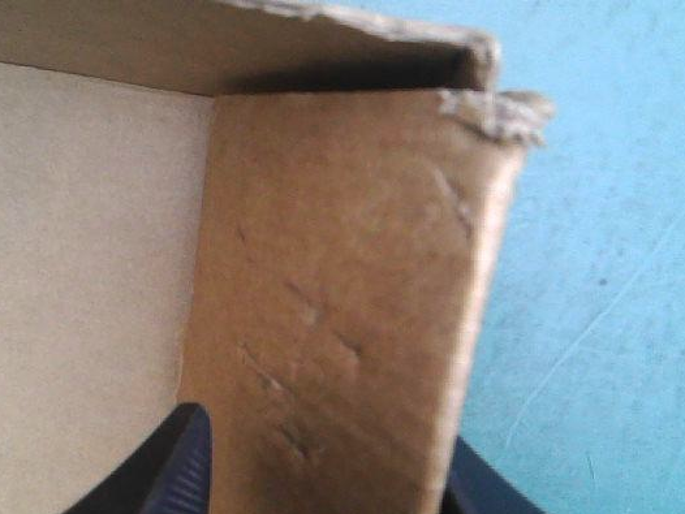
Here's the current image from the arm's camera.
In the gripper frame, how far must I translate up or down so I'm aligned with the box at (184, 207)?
29 mm up
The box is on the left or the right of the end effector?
left
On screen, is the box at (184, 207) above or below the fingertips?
above
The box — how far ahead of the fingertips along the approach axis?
74 mm
